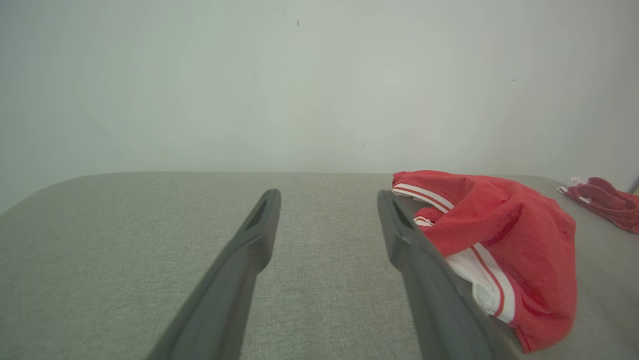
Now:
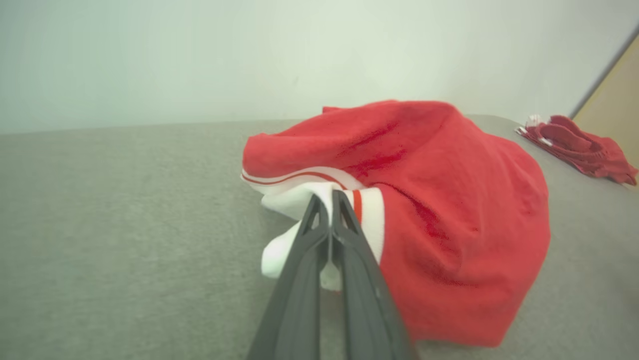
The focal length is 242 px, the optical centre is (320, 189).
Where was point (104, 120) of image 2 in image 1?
[232, 166]
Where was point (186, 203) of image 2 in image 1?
[311, 217]
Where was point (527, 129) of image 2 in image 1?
[568, 188]
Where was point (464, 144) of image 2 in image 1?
[477, 191]
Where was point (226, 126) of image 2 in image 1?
[322, 175]
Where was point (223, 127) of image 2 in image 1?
[320, 176]
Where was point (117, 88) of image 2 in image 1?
[245, 146]
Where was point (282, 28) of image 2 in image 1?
[358, 109]
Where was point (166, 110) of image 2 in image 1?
[272, 162]
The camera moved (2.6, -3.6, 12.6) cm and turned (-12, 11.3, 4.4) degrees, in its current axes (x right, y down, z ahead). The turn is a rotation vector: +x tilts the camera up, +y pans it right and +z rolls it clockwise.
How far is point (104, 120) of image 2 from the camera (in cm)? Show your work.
Match in image 1: (232, 166)
Lens distortion: too large to triangulate
Depth ≈ 38.7 cm
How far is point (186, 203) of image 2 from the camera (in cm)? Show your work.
Match in image 1: (311, 217)
Lens distortion: small
Corrected for the turn = (311, 217) rotated by (12, -11.3, -4.4) degrees = (262, 169)
Shift in x = 262 - 186 = 76 px
Pixels from centre = 262 - 320 = -58 px
Depth = (focal length × move right - pixels from centre × move ahead) / shift = (242 × 2.6 - (-58) × 12.6) / 76 = (629.2 - (-730.8)) / 76 = 1360 / 76 = 17.9 cm
